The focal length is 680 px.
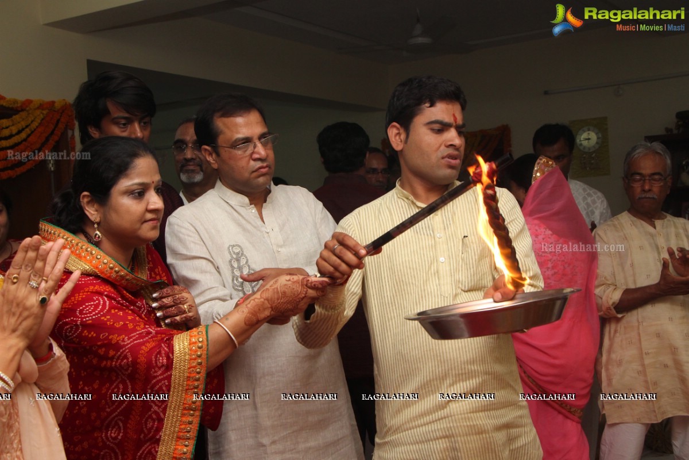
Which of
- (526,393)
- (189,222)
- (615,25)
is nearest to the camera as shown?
(189,222)

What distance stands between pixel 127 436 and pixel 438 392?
879 mm

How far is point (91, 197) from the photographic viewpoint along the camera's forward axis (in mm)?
2016

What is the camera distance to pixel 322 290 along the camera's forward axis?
1.82 m

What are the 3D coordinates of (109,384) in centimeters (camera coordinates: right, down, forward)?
(-65, 43, 189)

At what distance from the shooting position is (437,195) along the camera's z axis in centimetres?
211

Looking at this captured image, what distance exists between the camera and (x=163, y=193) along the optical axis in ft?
9.17

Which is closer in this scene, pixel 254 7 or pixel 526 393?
pixel 526 393

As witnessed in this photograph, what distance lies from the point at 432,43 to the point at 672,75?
3.19 meters

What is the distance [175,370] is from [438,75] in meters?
7.44

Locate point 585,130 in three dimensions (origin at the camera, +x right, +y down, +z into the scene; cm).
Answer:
(280, -115, 784)

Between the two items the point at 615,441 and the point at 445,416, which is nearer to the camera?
the point at 445,416

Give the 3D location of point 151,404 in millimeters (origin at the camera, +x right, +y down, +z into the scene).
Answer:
(-542, 490, 1900)

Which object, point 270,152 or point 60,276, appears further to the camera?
point 270,152

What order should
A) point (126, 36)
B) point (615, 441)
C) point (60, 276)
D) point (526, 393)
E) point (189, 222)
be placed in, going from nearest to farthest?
point (60, 276) < point (189, 222) < point (526, 393) < point (615, 441) < point (126, 36)

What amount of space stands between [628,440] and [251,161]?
240 centimetres

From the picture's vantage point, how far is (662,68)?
292 inches

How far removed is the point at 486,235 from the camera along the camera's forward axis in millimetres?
1673

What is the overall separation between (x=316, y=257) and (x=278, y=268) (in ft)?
0.97

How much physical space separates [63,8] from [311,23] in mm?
2635

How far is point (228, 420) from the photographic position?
2088 mm

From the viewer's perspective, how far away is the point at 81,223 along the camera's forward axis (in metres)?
2.04

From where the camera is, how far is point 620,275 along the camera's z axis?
3.46 metres
